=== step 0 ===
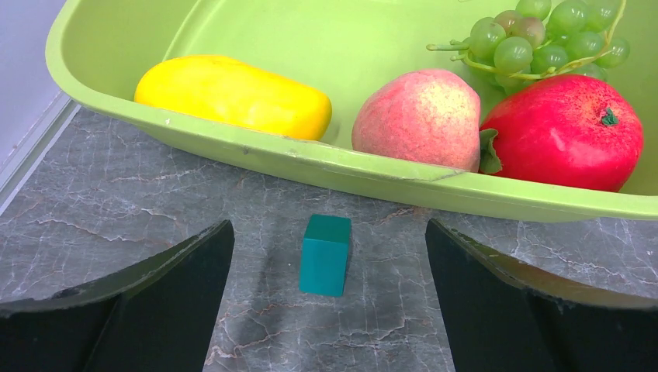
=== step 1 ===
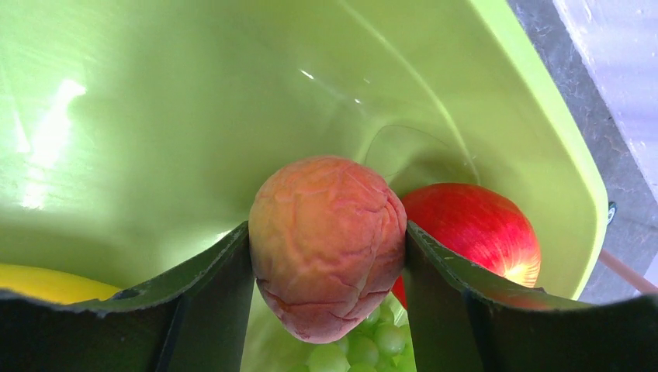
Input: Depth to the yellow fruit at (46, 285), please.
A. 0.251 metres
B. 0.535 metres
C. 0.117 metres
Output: C
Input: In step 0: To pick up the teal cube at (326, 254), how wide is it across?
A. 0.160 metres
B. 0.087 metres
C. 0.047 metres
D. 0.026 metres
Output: D
